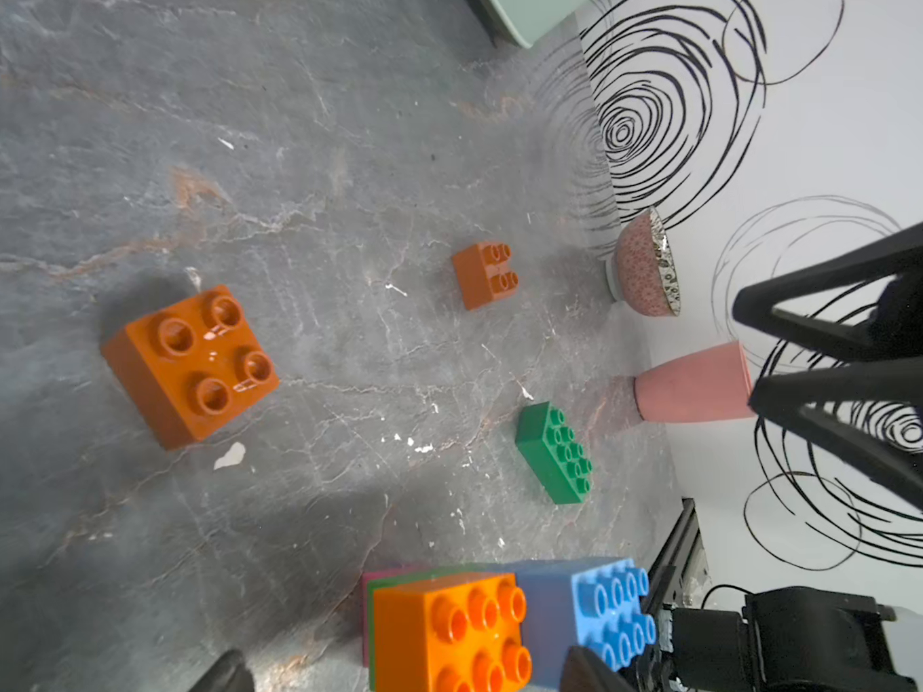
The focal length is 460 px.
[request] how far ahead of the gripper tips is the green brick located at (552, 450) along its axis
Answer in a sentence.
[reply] That'd be 0.180 metres.
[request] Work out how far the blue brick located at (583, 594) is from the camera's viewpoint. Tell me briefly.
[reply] Looks like 0.142 metres.
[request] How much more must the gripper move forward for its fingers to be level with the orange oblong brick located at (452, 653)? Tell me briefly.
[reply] 0.016 metres along the approach axis.
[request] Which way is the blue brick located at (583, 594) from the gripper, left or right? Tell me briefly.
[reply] Right, judging by the image.
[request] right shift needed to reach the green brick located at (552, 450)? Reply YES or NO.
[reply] YES
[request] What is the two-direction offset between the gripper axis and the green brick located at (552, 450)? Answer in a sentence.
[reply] Move 0.093 metres right and 0.063 metres down.
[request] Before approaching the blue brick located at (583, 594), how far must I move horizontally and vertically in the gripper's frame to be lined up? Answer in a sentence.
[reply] Go 0.056 metres right and 0.025 metres down.
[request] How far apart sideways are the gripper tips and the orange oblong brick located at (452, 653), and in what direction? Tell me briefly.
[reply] Should be 0.013 metres right.
